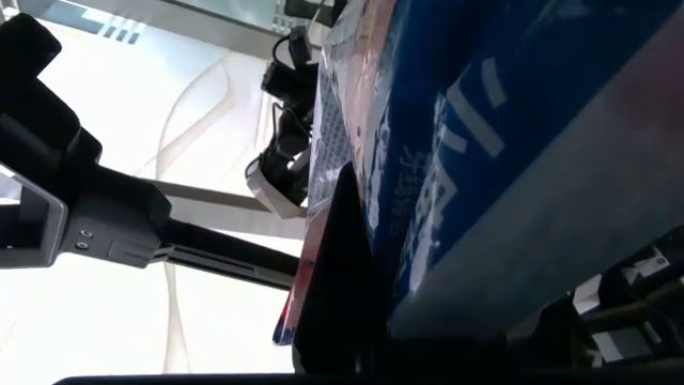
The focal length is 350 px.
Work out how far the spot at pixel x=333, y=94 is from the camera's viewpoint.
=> 11.9 centimetres
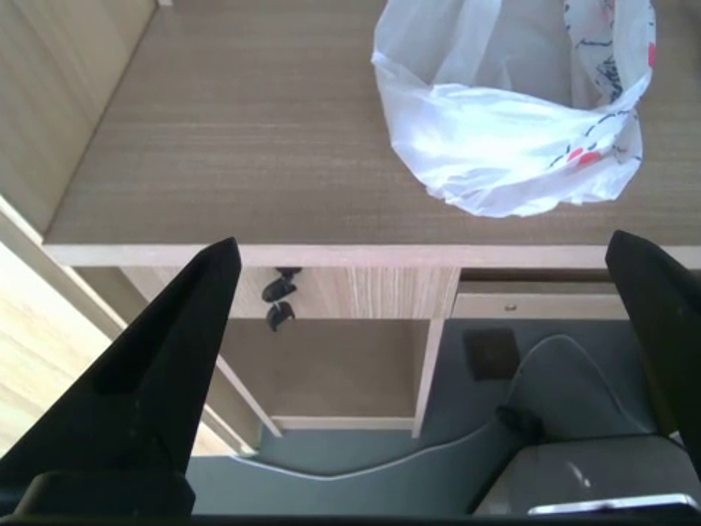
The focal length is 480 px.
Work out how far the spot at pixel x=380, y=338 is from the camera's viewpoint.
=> 95.3 centimetres
